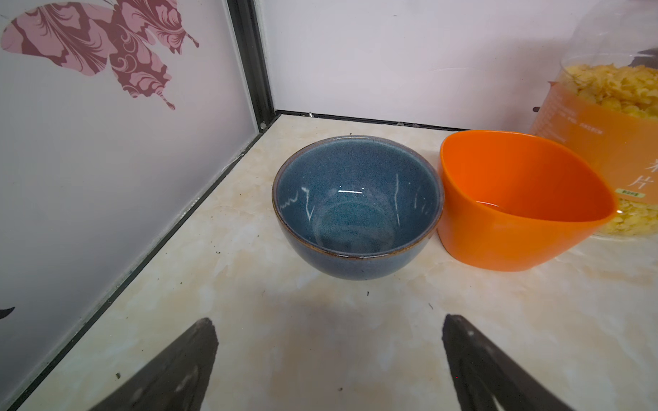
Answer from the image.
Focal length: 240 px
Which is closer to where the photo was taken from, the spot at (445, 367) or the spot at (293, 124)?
The spot at (445, 367) is nearer.

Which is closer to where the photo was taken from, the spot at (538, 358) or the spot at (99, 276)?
The spot at (538, 358) is nearer.

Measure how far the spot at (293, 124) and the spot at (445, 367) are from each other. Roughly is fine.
Roughly 356 mm.

